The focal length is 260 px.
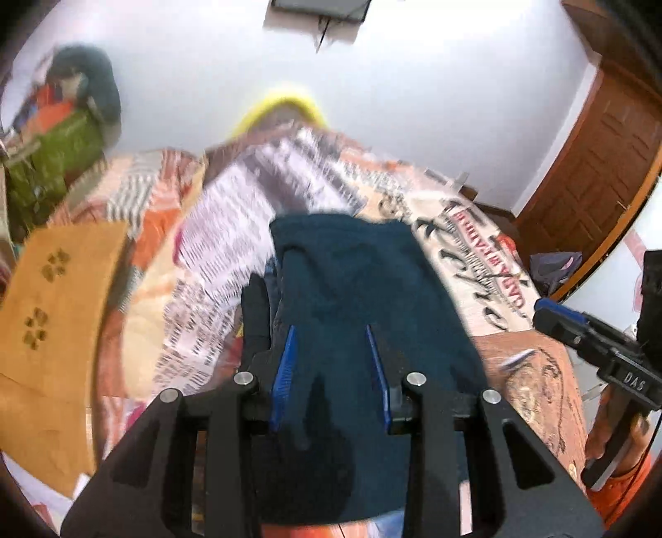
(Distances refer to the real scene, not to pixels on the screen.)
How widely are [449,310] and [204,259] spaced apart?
1.013 feet

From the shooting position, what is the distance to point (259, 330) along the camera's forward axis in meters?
0.268

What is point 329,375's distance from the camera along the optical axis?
0.580 ft

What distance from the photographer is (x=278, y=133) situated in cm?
44.5

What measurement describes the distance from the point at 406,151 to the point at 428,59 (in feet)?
1.874

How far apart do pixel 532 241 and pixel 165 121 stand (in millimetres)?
2682

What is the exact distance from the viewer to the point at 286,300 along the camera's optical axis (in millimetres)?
210

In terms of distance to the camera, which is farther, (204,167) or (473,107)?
(473,107)

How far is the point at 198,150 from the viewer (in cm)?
103.8

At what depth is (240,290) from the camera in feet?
0.990

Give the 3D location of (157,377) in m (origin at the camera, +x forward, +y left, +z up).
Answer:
(0.191, 0.173, -0.110)

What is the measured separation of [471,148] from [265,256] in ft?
5.266

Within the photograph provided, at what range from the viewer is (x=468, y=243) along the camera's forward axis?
0.444 metres

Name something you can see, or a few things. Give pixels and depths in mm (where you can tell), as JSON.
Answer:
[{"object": "tan wooden board", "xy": [54, 298]}, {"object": "wooden door", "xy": [600, 165]}, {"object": "folded dark garment", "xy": [257, 314], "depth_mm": 278}, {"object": "dark teal fleece pants", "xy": [356, 289], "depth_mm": 218}]

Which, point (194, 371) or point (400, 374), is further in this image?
point (194, 371)

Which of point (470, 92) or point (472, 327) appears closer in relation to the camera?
point (472, 327)

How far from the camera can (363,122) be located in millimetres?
1132

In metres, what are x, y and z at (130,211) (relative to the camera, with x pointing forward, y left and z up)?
(0.409, 0.431, 0.118)
